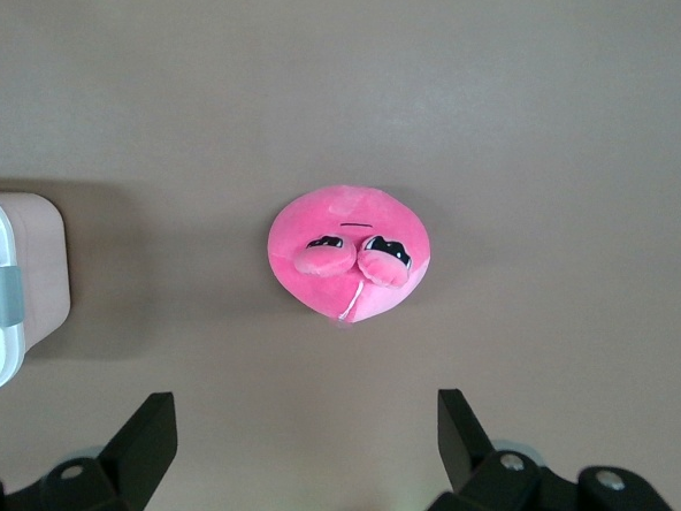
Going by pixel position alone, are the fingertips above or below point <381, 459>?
above

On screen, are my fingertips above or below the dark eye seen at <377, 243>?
below

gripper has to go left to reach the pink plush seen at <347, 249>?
no

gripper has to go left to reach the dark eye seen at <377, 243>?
no

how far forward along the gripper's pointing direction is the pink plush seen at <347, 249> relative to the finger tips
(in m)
0.267

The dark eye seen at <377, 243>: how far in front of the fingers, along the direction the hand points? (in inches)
11.1

